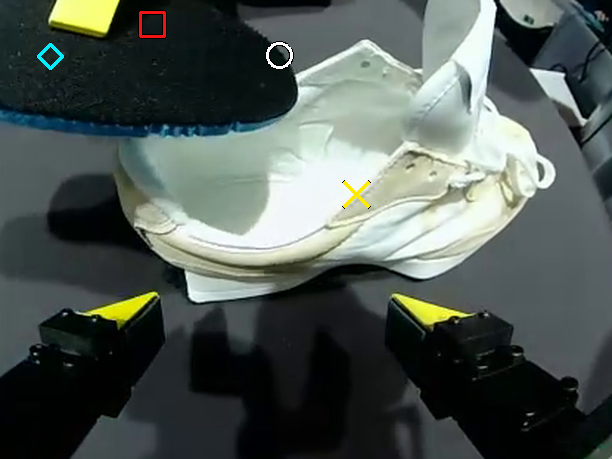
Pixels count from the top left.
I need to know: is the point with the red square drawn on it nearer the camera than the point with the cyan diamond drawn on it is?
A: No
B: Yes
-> A: No
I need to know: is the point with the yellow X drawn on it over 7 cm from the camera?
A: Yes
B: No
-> A: Yes
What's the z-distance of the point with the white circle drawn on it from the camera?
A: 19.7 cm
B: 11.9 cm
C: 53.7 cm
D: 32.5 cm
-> B: 11.9 cm
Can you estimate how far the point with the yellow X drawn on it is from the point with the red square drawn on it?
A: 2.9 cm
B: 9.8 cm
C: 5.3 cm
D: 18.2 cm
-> B: 9.8 cm
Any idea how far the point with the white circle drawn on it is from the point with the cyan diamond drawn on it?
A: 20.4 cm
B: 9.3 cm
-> B: 9.3 cm
